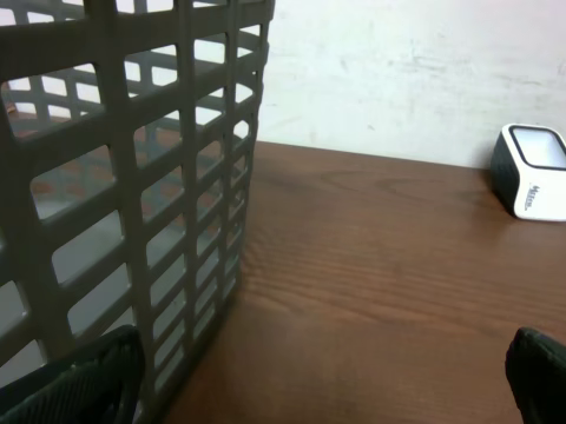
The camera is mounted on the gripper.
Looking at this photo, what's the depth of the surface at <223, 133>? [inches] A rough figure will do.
8 in.
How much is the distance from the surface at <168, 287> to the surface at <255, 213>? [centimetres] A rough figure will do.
25 cm.
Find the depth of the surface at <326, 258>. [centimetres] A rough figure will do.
38 cm.
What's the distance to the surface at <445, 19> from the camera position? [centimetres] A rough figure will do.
49 cm.
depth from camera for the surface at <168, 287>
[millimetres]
195 mm.
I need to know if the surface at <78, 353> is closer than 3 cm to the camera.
No.
